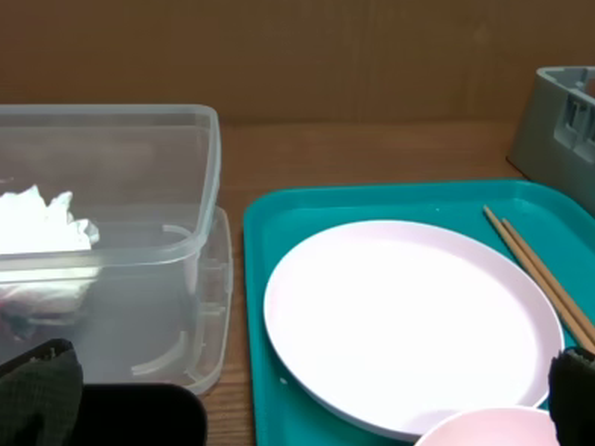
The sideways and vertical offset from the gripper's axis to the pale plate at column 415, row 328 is 6.4 cm right and 14.9 cm down.
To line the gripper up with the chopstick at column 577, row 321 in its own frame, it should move 17.8 cm right and 15.4 cm down.
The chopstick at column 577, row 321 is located 30.4 cm from the end effector's fingertips.
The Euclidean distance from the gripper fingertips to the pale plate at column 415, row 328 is 24.1 cm.
